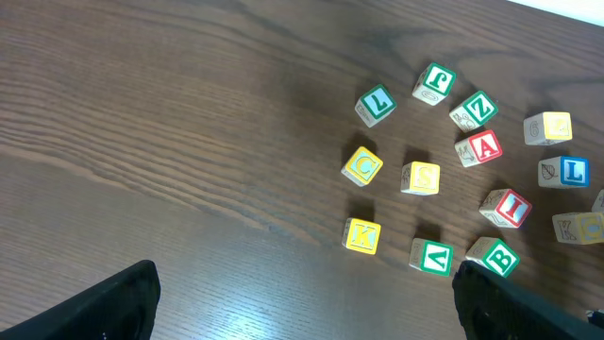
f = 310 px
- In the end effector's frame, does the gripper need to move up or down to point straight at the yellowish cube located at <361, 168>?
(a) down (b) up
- (a)
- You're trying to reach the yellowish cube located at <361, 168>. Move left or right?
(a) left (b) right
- (b)
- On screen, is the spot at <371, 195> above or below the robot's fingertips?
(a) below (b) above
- (b)
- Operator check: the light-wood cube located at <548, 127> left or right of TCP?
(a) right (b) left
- (a)
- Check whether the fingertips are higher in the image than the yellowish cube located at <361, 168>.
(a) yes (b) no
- (b)
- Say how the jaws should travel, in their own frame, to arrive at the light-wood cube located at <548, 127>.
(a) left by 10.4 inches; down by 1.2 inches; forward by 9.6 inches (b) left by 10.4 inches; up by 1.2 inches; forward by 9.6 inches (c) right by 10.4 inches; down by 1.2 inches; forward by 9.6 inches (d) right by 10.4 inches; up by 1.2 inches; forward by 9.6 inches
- (c)
